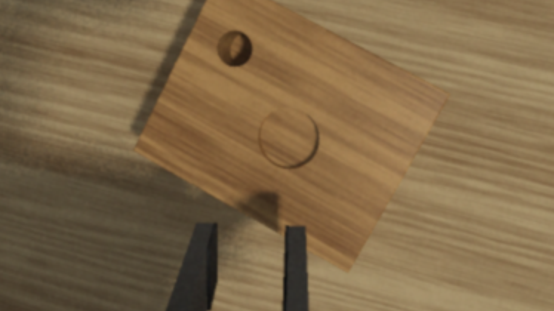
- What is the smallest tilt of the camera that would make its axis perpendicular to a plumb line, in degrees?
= 76
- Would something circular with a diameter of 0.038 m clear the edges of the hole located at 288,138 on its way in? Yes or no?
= No.
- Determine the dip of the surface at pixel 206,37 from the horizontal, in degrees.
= 0
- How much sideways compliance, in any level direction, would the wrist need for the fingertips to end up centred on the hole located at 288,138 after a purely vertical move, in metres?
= 0.031
